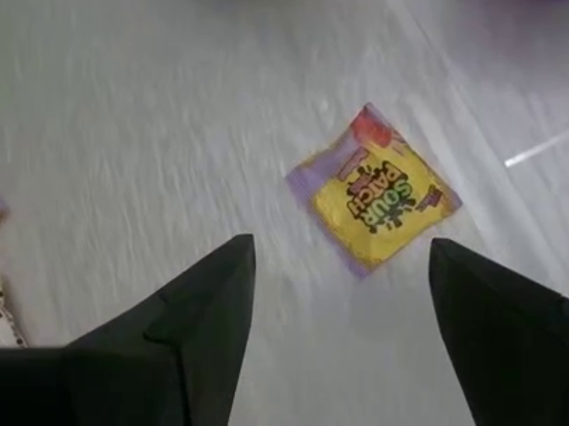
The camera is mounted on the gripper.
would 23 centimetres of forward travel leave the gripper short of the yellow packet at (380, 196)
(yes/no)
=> no
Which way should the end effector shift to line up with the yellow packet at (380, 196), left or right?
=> right
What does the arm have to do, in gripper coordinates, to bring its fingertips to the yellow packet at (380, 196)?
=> right: 3.5 centimetres / down: 4.9 centimetres / forward: 15.2 centimetres
